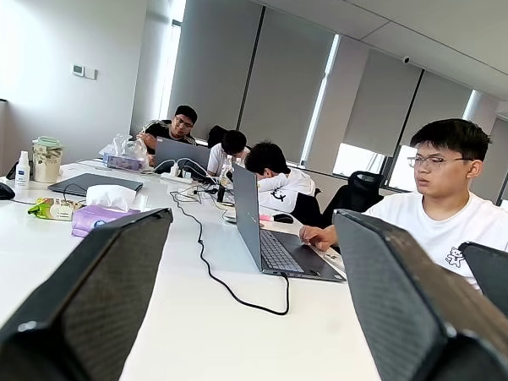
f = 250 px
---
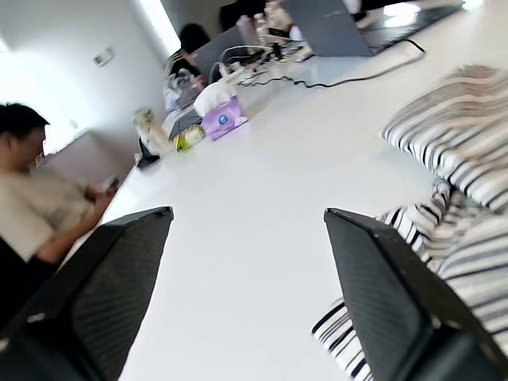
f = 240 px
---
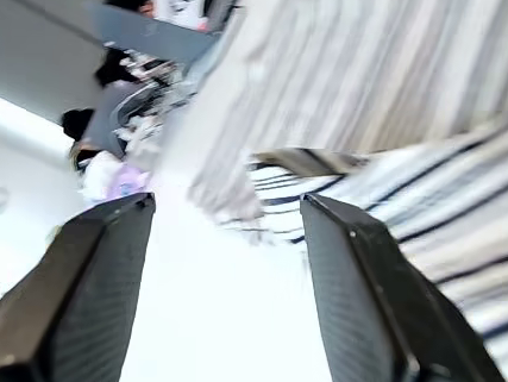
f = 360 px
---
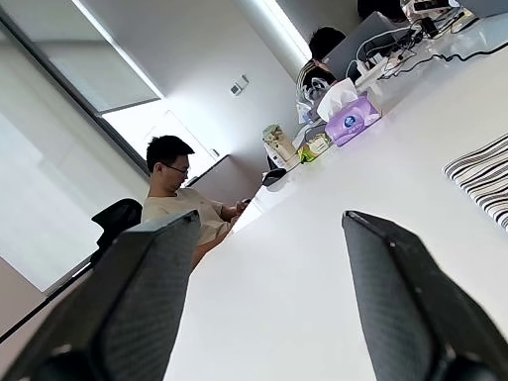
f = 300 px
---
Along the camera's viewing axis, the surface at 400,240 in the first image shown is 6 cm out.
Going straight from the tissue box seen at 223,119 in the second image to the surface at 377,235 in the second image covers 67 cm.
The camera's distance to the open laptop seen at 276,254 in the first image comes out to 76 cm.
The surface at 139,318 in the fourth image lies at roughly 6 cm from the camera.
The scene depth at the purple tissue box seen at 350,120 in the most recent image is 71 cm.
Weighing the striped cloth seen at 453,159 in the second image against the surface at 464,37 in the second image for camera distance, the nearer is the striped cloth seen at 453,159 in the second image.
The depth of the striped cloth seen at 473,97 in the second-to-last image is 15 cm.
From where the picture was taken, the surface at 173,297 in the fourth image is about 8 cm away.
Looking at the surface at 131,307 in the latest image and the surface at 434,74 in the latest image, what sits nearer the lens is the surface at 131,307 in the latest image.
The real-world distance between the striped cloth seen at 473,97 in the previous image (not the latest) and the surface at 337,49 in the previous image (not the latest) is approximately 14 cm.
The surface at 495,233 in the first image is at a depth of 71 cm.
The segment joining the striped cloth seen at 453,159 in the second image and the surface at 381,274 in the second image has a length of 20 cm.
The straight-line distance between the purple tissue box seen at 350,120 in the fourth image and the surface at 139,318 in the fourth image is 73 cm.
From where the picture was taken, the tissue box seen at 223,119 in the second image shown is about 68 cm away.
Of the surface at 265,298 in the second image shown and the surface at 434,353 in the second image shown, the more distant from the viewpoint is the surface at 265,298 in the second image shown.
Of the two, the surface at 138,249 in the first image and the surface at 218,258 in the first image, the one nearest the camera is the surface at 138,249 in the first image.
